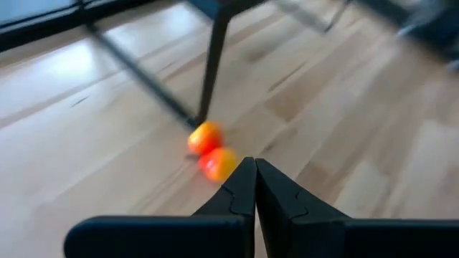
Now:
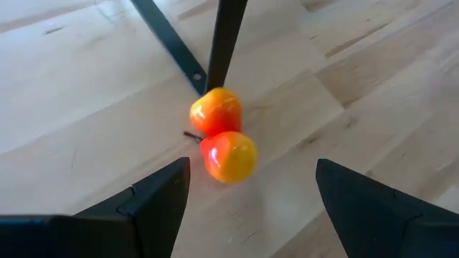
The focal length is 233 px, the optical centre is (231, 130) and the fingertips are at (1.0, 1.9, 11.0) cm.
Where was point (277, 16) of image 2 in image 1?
[232, 69]
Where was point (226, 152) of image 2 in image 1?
[218, 161]
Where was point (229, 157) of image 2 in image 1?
[221, 164]
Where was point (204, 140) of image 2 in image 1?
[200, 158]
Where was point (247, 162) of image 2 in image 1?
[232, 166]
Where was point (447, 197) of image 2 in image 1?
[354, 176]
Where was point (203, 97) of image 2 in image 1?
[196, 130]
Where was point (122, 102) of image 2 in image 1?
[139, 143]
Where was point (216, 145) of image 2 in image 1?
[211, 158]
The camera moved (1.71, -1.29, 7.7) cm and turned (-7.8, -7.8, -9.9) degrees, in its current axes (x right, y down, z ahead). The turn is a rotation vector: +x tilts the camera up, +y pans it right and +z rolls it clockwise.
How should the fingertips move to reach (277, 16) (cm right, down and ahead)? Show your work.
Match in image 1: (232, 69)
Lens distortion: small
Without the rotation = (232, 69) rotated by (7.8, 7.8, 9.9) degrees = (279, 37)
Disparity in y = 37 - 16 = 21 px
Pixels from centre = 37 - 130 = -93 px
Depth = (focal length · move down - pixels from centre · move ahead) / disparity = (233 · (-1.29) - (-93) · 7.7) / 21 = (-300.57 - (-716.1)) / 21 = 415.53 / 21 = 19.8 cm
Right of the camera = (x - centre x) · depth / focal length = (277 - 231) · 19.8 / 233 = 3.9 cm
Down from the camera = (y - centre y) · depth / focal length = (16 - 130) · 19.8 / 233 = -9.7 cm
From the fingertips = (right, down, depth) - fingertips = (3.9, -9.7, 19.8) - (1.0, 1.9, 11.0) = (2.9, -11.6, 8.8) cm
Between the fingers? no
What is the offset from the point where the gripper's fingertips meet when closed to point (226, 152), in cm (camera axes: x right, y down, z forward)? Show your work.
Match in image 1: (218, 161)
Lens distortion: small
Without the rotation = (218, 161) rotated by (7.8, 7.8, 9.9) degrees = (247, 129)
Disparity in y = 129 - 152 = -23 px
Pixels from centre = 129 - 130 = -1 px
Depth = (focal length · move down - pixels from centre · move ahead) / disparity = (233 · (-1.29) - (-1) · 7.7) / (-23) = (-300.57 - (-7.7)) / (-23) = -292.87 / (-23) = 12.7 cm
Right of the camera = (x - centre x) · depth / focal length = (226 - 231) · 12.7 / 233 = -0.3 cm
Down from the camera = (y - centre y) · depth / focal length = (152 - 130) · 12.7 / 233 = 1.2 cm
From the fingertips = (right, down, depth) - fingertips = (-0.3, 1.2, 12.7) - (1.0, 1.9, 11.0) = (-1.3, -0.7, 1.7) cm
Between the fingers? no
